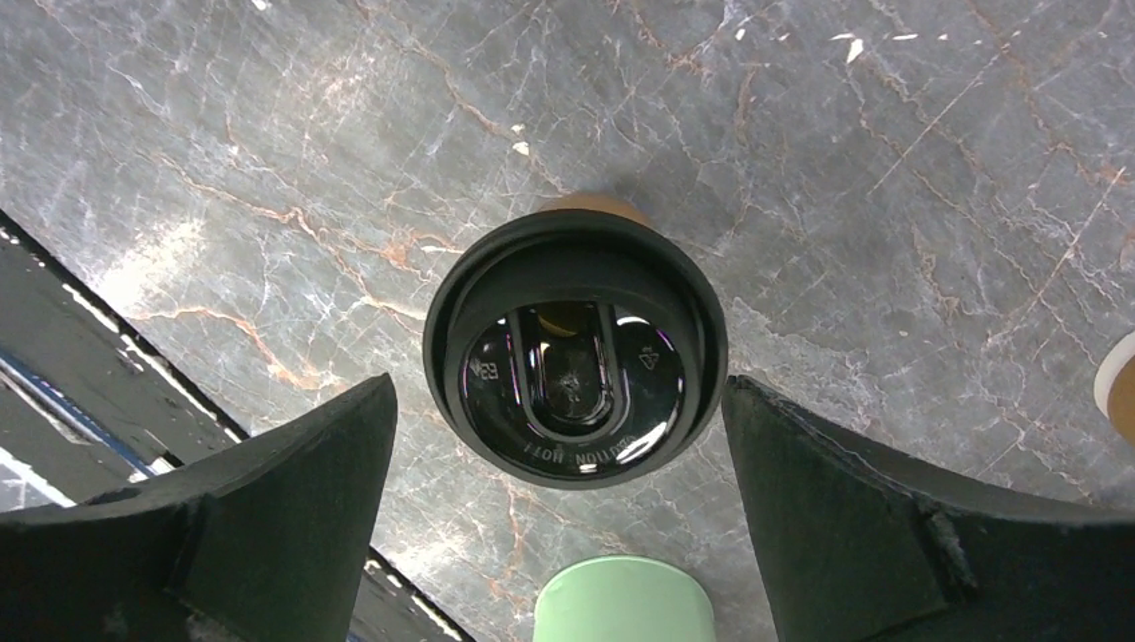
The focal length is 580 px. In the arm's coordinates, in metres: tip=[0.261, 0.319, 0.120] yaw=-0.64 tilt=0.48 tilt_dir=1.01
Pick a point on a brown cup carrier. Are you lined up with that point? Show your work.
Brown cup carrier: at (1116, 368)
Going straight down, the gripper lands at: (560, 371)
Offset right in the image: about 0.237 m
Offset up in the image: about -0.043 m
Image right, in the arm's axes = (cos(yaw), sin(yaw)) = (cos(-0.64), sin(-0.64)) = (0.802, -0.597)
Image up, in the arm's axes = (-sin(yaw), cos(yaw)) = (0.597, 0.802)
Move = offset right * image right + offset up * image up = 0.237 * (0.802, -0.597) + (-0.043) * (0.597, 0.802) = (0.164, -0.176) m
Goal = tip + move = (0.261, 0.319) + (0.164, -0.176) = (0.425, 0.143) m
Length of the move = sqrt(0.164^2 + (-0.176)^2) = 0.241 m
Lined up (within 0.02 m)? 0.241 >= 0.02, so no
